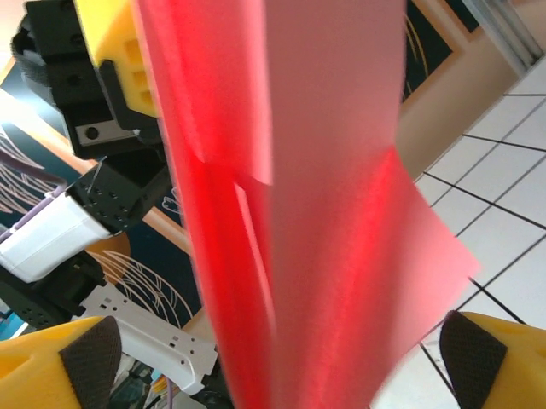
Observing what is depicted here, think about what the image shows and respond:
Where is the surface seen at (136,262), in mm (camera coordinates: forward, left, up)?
(777, 314, -125)

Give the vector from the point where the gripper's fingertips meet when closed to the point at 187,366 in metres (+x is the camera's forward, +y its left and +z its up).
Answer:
(0.361, 0.118, -0.181)

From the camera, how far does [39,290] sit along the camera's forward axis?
0.39 m

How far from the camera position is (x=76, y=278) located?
0.43 metres

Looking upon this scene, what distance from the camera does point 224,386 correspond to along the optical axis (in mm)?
466

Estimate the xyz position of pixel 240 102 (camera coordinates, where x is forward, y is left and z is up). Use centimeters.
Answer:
(7.0, 0.7, 2.2)

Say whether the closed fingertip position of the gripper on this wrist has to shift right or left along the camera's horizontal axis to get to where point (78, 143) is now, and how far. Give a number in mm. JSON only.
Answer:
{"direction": "left", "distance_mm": 93}

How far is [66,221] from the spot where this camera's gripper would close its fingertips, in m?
0.29

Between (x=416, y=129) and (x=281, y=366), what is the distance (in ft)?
2.38

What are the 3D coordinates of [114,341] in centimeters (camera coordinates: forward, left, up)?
(9.2, 4.3, -3.7)

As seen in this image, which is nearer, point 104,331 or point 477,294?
point 104,331

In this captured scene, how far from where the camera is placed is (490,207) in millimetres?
475

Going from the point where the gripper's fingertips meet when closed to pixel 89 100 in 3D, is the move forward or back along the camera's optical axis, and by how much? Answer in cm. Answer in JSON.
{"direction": "forward", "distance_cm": 5.8}

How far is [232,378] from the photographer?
0.08 m

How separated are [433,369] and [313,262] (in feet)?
1.26

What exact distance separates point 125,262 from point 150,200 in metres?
0.57

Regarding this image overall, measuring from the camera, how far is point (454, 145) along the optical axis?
651 millimetres

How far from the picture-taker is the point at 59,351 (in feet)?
0.23

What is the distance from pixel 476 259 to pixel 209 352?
38.5 cm

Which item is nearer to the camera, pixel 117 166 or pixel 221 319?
pixel 221 319

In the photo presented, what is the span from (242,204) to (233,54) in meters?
0.03

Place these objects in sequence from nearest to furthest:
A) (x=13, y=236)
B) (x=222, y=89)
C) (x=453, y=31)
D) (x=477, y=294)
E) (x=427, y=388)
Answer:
(x=222, y=89), (x=13, y=236), (x=427, y=388), (x=477, y=294), (x=453, y=31)

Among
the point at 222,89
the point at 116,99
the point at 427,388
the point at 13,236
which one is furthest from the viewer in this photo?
the point at 427,388

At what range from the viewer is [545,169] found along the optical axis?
446mm

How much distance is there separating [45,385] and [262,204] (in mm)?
56

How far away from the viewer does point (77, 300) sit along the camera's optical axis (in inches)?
16.52

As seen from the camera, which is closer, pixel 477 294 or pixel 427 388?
pixel 427 388
